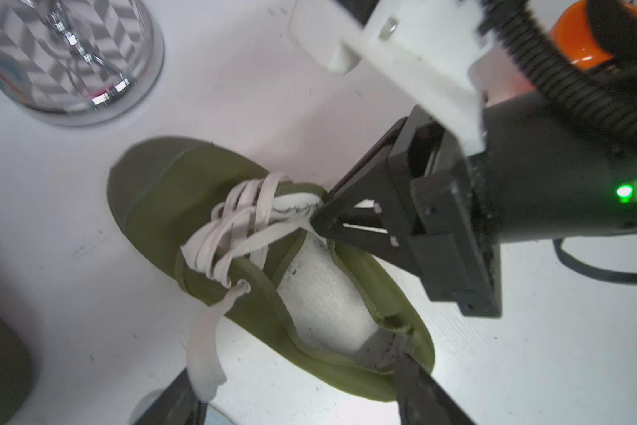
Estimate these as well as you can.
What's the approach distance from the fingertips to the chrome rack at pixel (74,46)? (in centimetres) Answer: approximately 21.1 centimetres
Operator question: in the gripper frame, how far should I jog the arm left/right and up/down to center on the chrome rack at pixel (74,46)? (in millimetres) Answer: left by 191 millimetres, up by 106 millimetres
